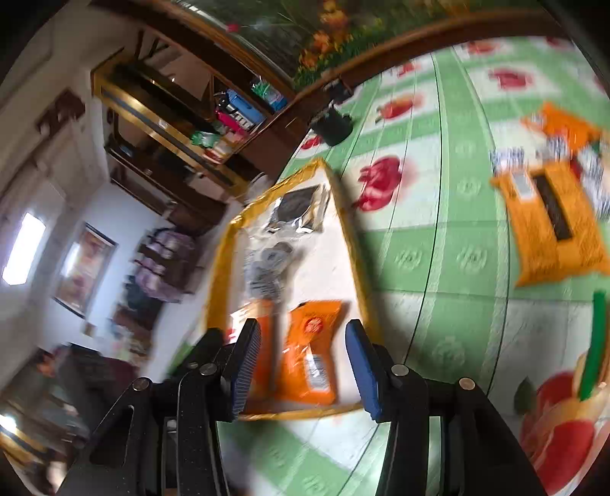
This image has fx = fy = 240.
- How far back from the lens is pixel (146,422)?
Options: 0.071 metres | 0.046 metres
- 0.046 metres
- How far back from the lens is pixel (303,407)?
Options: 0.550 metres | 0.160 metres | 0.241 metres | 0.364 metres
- 0.160 metres
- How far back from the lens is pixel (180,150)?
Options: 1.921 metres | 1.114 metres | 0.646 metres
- 1.921 metres
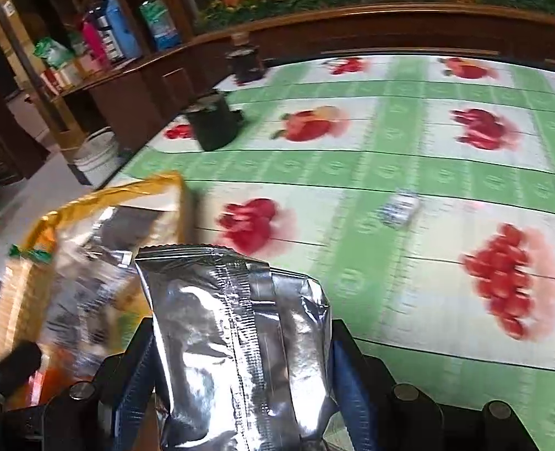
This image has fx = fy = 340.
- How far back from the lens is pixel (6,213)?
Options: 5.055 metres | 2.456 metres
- 2.456 metres
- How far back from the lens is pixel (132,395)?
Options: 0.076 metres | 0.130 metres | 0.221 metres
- 0.076 metres
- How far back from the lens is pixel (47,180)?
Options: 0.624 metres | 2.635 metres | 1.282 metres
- 2.635 metres
